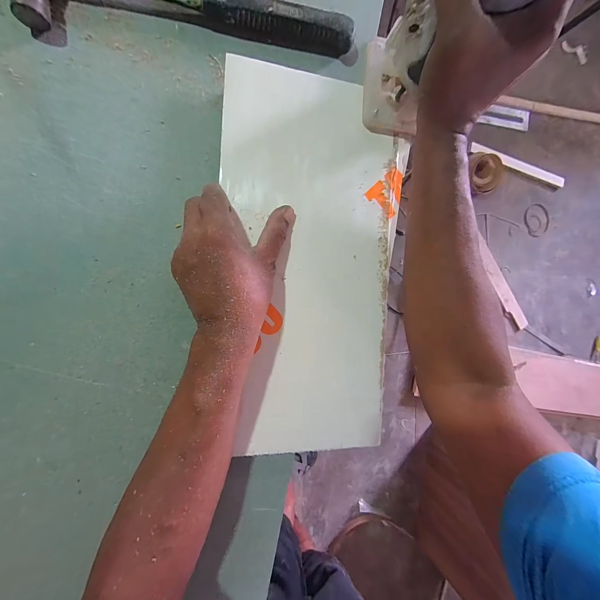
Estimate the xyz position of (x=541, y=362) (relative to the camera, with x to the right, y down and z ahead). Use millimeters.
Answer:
(1272, 328, 1429)

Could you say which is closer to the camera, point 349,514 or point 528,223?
point 349,514

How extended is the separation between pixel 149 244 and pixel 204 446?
0.194 metres

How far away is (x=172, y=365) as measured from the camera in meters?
0.276

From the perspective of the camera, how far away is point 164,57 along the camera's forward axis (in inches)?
10.83

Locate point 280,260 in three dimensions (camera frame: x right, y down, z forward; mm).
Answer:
(-20, -41, 279)

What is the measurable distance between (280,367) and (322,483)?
1168 millimetres

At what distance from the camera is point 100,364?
259 millimetres

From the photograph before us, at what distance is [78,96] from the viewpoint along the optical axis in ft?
0.844

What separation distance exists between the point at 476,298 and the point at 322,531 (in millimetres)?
1390

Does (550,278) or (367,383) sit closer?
(367,383)

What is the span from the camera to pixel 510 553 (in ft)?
0.609

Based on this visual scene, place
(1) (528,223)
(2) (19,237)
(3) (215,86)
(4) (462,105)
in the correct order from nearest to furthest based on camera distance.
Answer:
(4) (462,105) → (2) (19,237) → (3) (215,86) → (1) (528,223)

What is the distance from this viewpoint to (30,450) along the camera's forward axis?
25.3cm

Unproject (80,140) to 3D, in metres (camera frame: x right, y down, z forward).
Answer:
(-0.208, -0.150, 0.257)

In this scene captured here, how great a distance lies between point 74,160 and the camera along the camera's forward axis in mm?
256

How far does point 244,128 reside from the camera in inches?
10.60

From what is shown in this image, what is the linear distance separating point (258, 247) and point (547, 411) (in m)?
2.006

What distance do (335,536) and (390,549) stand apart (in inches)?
14.46

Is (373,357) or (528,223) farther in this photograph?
(528,223)

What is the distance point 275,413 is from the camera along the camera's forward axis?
281 millimetres

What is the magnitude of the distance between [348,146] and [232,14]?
172 millimetres

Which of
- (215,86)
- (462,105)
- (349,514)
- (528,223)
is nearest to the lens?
(462,105)
